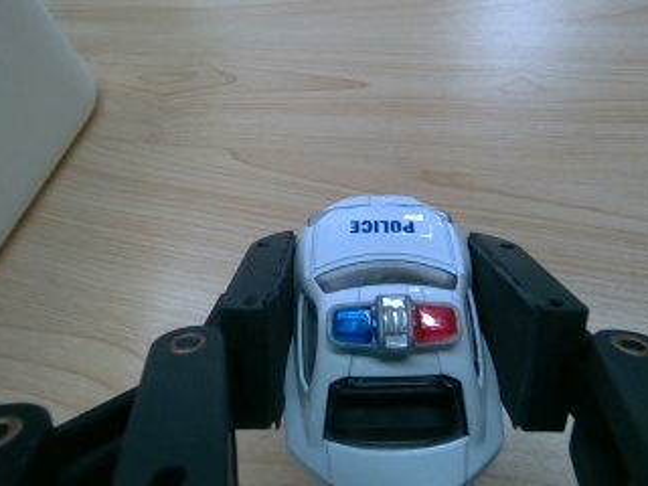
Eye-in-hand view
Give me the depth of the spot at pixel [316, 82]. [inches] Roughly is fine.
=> 9 inches
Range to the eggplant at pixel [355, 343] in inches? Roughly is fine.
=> not in this picture
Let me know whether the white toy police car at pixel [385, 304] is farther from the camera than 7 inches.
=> no
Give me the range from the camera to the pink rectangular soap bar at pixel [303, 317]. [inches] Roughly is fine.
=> not in this picture
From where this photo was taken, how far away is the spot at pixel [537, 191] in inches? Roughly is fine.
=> 7 inches
